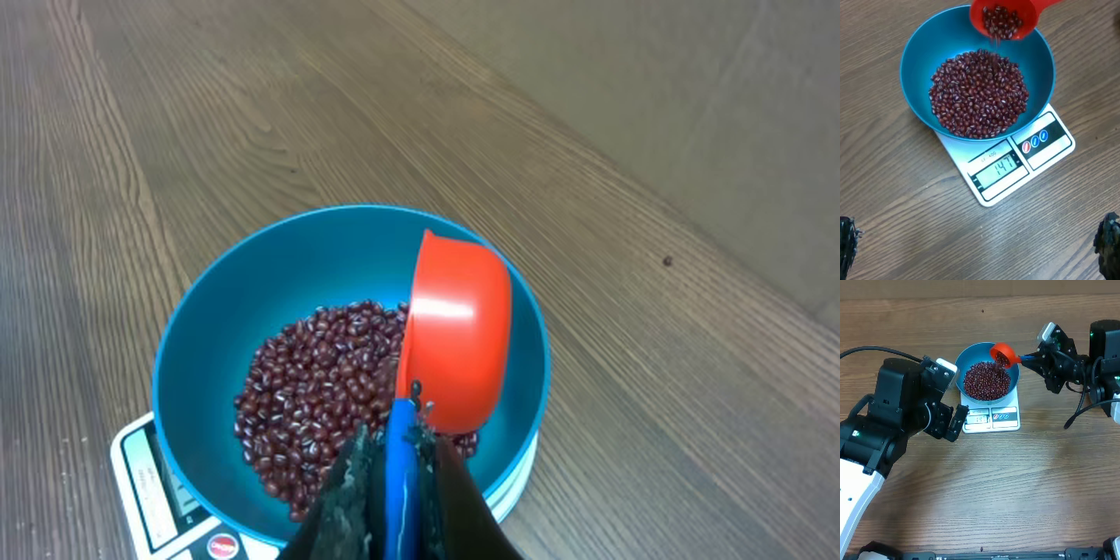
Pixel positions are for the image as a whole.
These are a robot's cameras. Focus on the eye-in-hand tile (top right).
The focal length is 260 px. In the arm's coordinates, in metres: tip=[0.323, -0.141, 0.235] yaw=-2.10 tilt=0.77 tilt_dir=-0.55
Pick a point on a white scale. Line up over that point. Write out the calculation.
White scale: at (1049, 145)
Going straight down, the gripper lands at: (974, 227)
Error right in the picture ~ 0.100 m
Error up in the picture ~ 0.105 m
Picture right, in the arm's axes = (cos(yaw), sin(yaw)) = (cos(-2.10), sin(-2.10)) = (-0.505, -0.863)
Picture up, in the arm's axes = (-sin(yaw), cos(yaw)) = (0.863, -0.505)
Move = error right * picture right + error up * picture up = 0.100 * (-0.505, -0.863) + 0.105 * (0.863, -0.505) = (0.040, -0.139) m
Goal = tip + move = (0.323, -0.141) + (0.040, -0.139) = (0.363, -0.280) m
Distance to move = sqrt(0.040**2 + (-0.139)**2) = 0.145 m
Lined up to begin with (within 0.02 m)? 0.145 >= 0.02, so no
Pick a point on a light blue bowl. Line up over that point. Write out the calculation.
Light blue bowl: at (913, 71)
Going straight down, the gripper lands at: (974, 227)
Error right in the picture ~ -0.073 m
Error up in the picture ~ 0.173 m
Picture right, in the arm's axes = (cos(yaw), sin(yaw)) = (cos(-2.10), sin(-2.10)) = (-0.505, -0.863)
Picture up, in the arm's axes = (-sin(yaw), cos(yaw)) = (0.863, -0.505)
Move = error right * picture right + error up * picture up = -0.073 * (-0.505, -0.863) + 0.173 * (0.863, -0.505) = (0.186, -0.024) m
Goal = tip + move = (0.323, -0.141) + (0.186, -0.024) = (0.509, -0.165) m
Distance to move = sqrt(0.186**2 + (-0.024)**2) = 0.188 m
Lined up to begin with (within 0.02 m)? 0.188 >= 0.02, so no
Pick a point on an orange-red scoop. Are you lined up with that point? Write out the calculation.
Orange-red scoop: at (1005, 17)
Going straight down, the gripper lands at: (974, 227)
Error right in the picture ~ 0.026 m
Error up in the picture ~ 0.191 m
Picture right, in the arm's axes = (cos(yaw), sin(yaw)) = (cos(-2.10), sin(-2.10)) = (-0.505, -0.863)
Picture up, in the arm's axes = (-sin(yaw), cos(yaw)) = (0.863, -0.505)
Move = error right * picture right + error up * picture up = 0.026 * (-0.505, -0.863) + 0.191 * (0.863, -0.505) = (0.152, -0.119) m
Goal = tip + move = (0.323, -0.141) + (0.152, -0.119) = (0.475, -0.260) m
Distance to move = sqrt(0.152**2 + (-0.119)**2) = 0.193 m
Lined up (within 0.02 m)? 0.193 >= 0.02, so no
